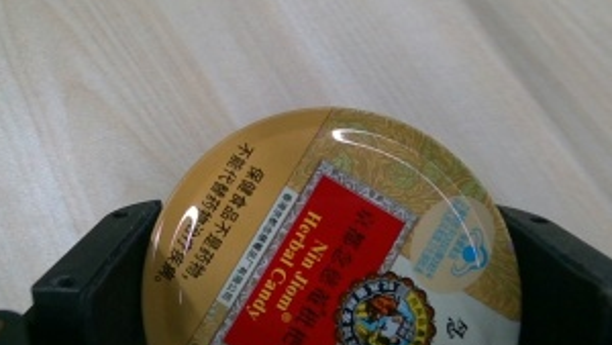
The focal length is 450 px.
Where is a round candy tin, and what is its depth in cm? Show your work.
Pixel: (333, 282)
Endpoints: (145, 272), (517, 272)
Size in the image = 517 - 145 = 372 px
True size ≈ 6.6 cm
Depth = focal length * true size / size in the image = 450 * 6.6 / 372 = 8.0 cm
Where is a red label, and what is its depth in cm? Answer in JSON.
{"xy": [341, 235], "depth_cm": 7.7}
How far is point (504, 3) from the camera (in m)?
0.144
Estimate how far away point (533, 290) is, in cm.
7.9
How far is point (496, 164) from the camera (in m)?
0.135
